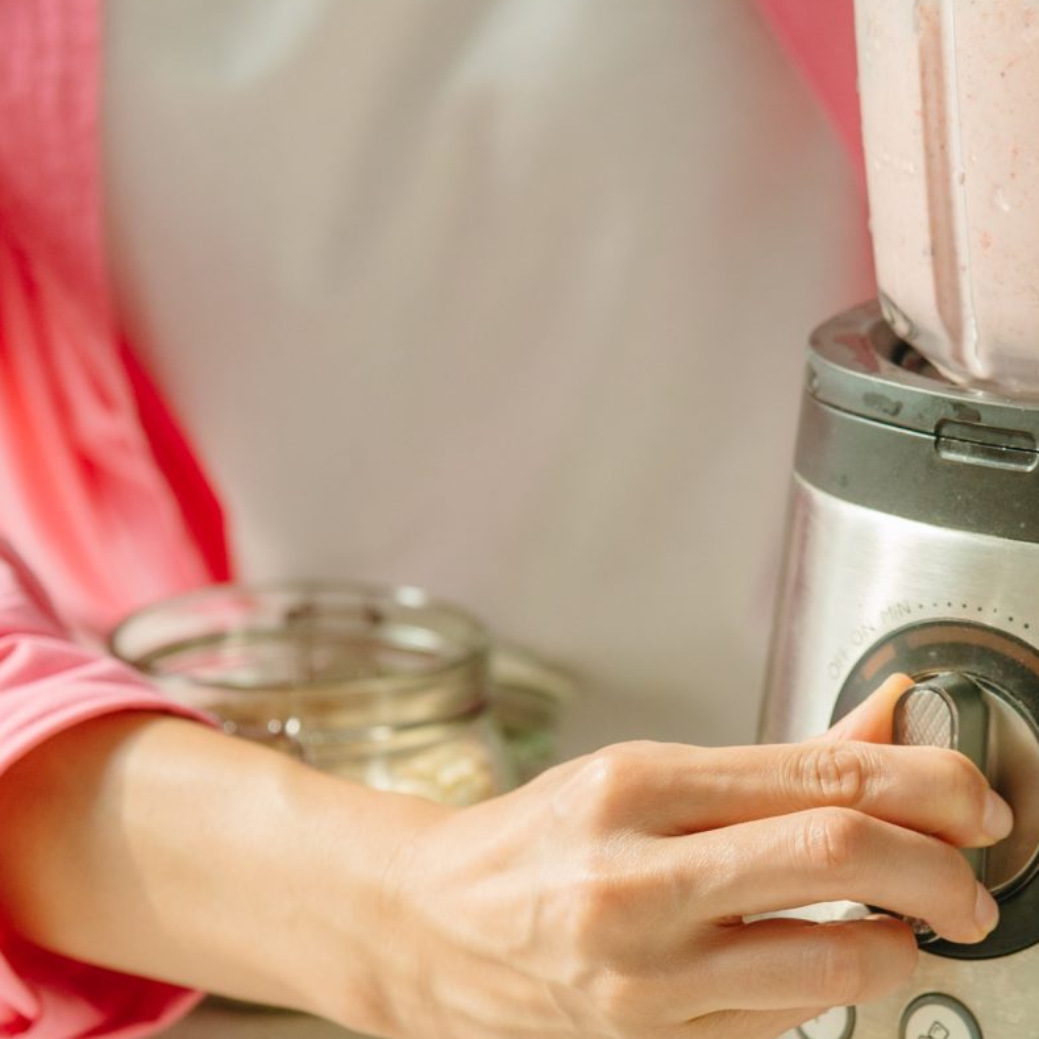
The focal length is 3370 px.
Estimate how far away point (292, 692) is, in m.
1.111
